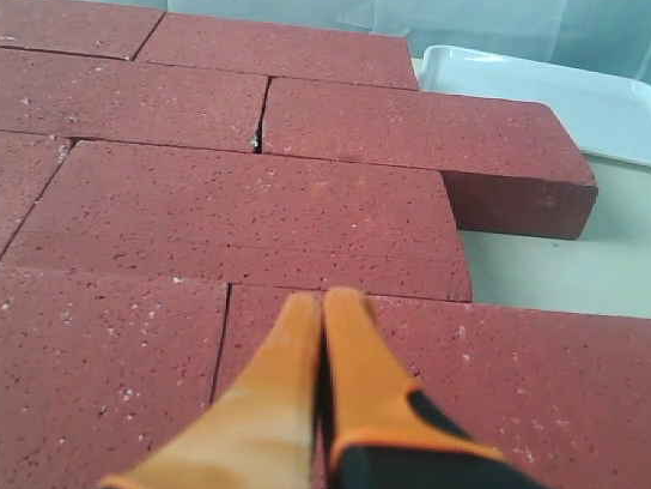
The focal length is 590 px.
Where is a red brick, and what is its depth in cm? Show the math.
Location: (248, 217)
Opposite edges: (39, 202), (458, 235)
Apparent size = sqrt((458 - 39)**2 + (235 - 202)**2) = 420 px
Real size ~ 23.6 cm
Depth = focal length * real size / apparent size = 590 * 23.6 / 420 = 33.2 cm
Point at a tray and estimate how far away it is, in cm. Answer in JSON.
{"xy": [570, 109], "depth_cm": 61.1}
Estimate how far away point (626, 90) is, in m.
0.655
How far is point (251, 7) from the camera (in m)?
0.700
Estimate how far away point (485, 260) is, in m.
0.406
